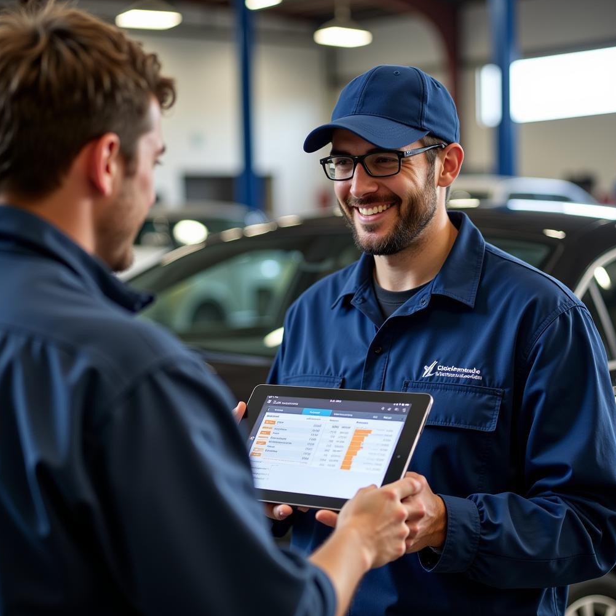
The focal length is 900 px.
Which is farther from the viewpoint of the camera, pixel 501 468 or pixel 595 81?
pixel 595 81

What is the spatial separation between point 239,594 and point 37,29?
29.2 inches

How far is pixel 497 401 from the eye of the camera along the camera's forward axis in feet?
5.75

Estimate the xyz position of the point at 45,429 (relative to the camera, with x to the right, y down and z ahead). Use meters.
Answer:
(-0.29, 0.13, 0.98)

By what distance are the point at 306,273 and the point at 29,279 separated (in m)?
2.58

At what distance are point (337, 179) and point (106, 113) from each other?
3.34ft

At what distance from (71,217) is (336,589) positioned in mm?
586

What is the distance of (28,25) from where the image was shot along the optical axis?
1.16 metres

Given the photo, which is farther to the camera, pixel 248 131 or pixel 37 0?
pixel 248 131

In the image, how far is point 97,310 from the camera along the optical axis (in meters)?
1.06

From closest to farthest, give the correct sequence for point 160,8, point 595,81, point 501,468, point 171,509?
point 171,509, point 501,468, point 160,8, point 595,81

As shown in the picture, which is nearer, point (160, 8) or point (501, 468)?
point (501, 468)

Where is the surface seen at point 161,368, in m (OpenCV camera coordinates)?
(-0.16, 0.07, 1.01)

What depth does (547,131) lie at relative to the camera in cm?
1863

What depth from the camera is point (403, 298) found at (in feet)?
6.57

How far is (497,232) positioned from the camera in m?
2.98

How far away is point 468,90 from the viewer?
19.5 m

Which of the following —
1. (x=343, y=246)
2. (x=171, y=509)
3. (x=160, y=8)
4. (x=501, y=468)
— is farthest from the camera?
(x=160, y=8)

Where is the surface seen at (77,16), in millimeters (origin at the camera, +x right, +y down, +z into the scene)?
(-306, -387, 1191)

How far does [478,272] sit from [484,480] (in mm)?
435

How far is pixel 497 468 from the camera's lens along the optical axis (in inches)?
69.6

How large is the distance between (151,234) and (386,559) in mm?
7570

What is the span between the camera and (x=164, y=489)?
981mm
